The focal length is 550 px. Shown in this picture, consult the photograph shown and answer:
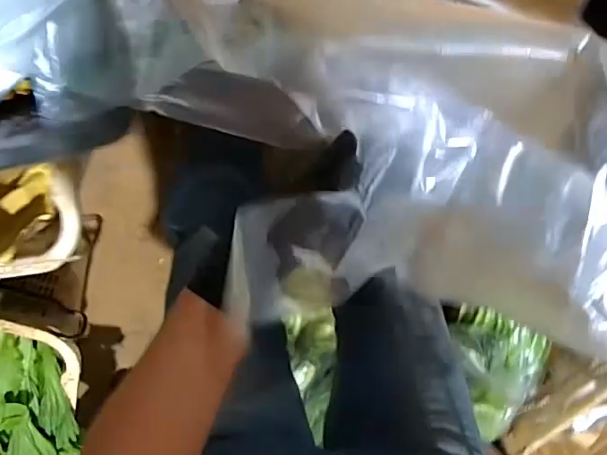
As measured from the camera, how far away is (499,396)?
114.9 cm

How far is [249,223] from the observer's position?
34.7 cm

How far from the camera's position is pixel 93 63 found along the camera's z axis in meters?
0.35

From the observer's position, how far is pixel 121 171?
3.533ft

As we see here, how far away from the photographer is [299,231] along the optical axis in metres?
0.35

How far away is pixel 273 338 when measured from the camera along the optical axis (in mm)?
634

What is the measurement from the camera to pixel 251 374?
56.5 cm

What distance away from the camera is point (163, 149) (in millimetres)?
1119

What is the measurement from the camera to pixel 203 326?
13.82 inches

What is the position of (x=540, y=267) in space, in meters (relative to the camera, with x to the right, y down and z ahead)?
(0.163, 0.026, 0.354)
